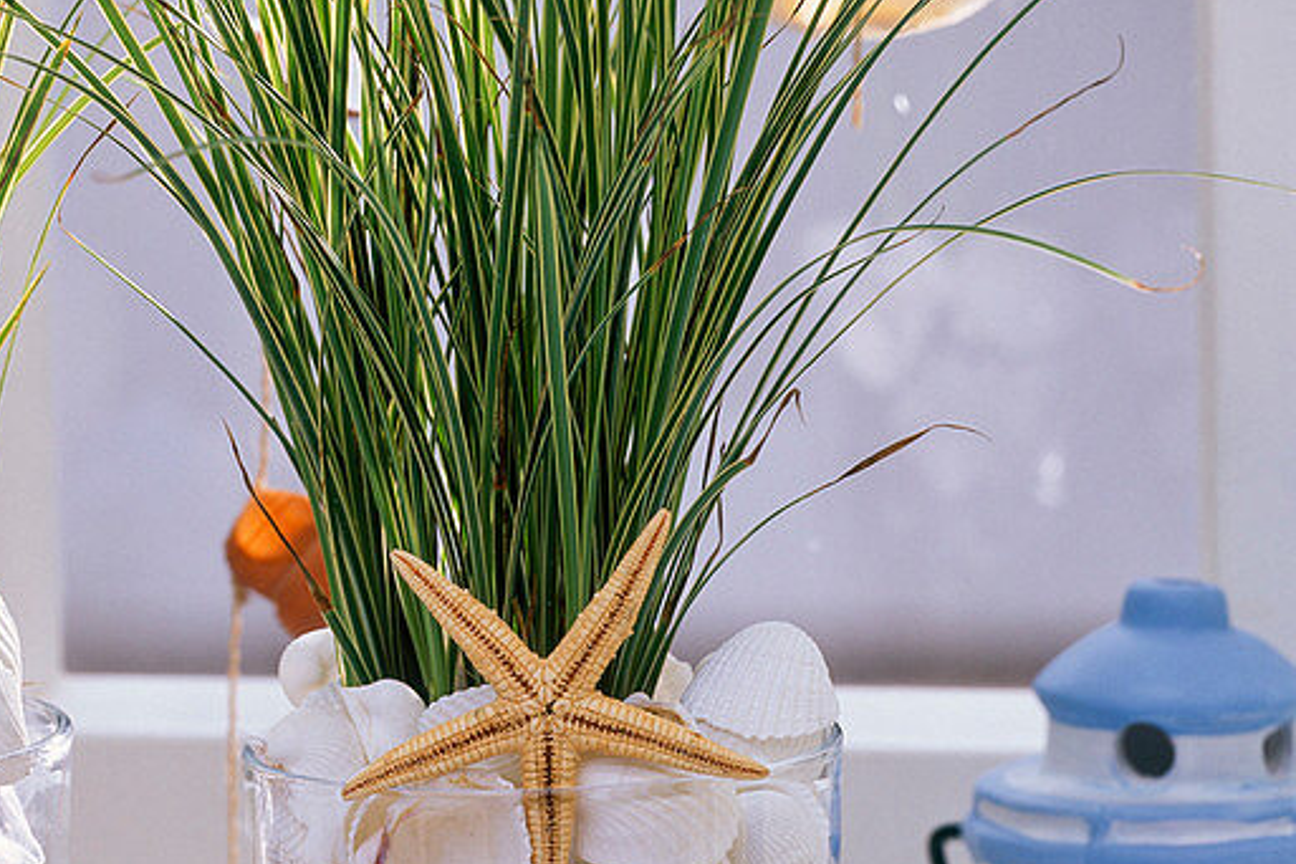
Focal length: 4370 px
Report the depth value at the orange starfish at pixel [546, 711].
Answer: About 77.2 cm
